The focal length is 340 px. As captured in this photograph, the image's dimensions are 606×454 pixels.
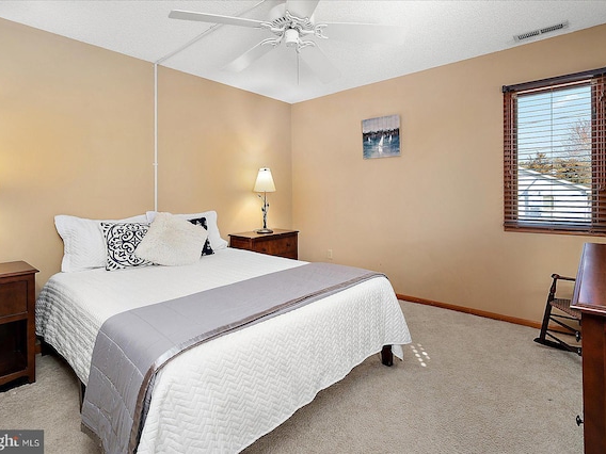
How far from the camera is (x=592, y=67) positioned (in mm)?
2723

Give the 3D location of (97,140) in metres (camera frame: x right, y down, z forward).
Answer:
(-1.80, -0.76, 3.05)

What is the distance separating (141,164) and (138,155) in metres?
0.09

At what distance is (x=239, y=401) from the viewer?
1403 millimetres

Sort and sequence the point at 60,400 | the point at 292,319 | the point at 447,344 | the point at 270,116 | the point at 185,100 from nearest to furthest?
the point at 292,319, the point at 60,400, the point at 447,344, the point at 185,100, the point at 270,116

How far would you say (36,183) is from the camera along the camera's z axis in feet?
8.98

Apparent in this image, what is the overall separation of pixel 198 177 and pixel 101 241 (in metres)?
1.33

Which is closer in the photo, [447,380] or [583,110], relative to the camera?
[447,380]

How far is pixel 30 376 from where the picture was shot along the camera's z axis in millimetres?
2281

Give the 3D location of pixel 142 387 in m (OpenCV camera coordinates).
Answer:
(-0.57, 0.57, 1.23)

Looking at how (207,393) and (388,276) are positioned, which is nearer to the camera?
(207,393)

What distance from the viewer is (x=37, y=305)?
2594 millimetres

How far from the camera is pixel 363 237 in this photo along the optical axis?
14.1 ft

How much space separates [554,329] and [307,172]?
3277mm

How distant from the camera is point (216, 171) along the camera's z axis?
3.99 meters

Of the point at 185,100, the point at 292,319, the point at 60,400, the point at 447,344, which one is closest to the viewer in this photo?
the point at 292,319

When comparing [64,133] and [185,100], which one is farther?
[185,100]

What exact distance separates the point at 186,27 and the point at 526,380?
3539 mm

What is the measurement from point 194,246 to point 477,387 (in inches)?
92.4

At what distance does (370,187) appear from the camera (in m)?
4.18

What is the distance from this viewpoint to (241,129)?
4.24 meters

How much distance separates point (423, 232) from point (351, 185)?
3.59 ft

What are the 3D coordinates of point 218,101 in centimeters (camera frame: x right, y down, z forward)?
(-97, -144, 396)
